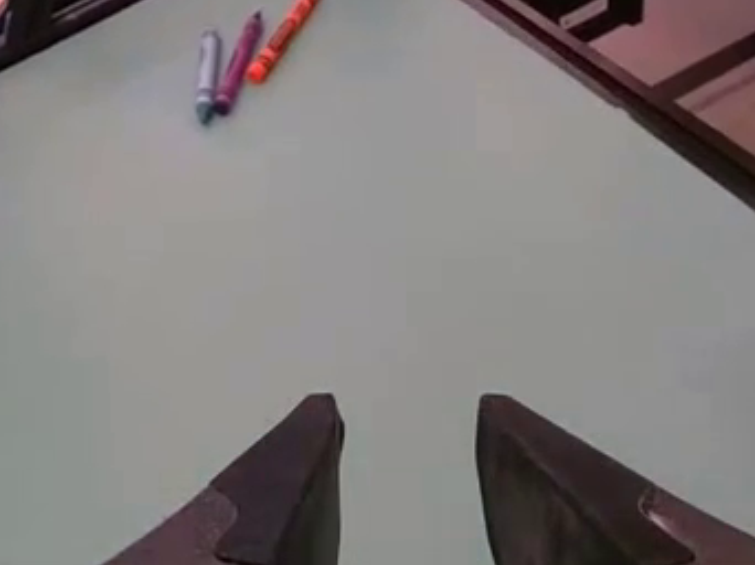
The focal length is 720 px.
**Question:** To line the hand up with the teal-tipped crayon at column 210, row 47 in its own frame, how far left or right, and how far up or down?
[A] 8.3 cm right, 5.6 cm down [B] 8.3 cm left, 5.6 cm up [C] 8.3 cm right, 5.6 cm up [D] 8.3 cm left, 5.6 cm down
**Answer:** [B]

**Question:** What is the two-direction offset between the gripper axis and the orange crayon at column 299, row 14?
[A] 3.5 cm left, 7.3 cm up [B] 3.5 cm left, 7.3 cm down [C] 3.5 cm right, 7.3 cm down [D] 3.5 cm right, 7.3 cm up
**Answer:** [A]

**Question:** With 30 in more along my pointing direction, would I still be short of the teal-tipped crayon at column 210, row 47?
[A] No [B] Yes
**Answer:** [A]

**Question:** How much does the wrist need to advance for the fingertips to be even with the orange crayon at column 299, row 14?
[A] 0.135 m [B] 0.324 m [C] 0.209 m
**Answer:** [B]

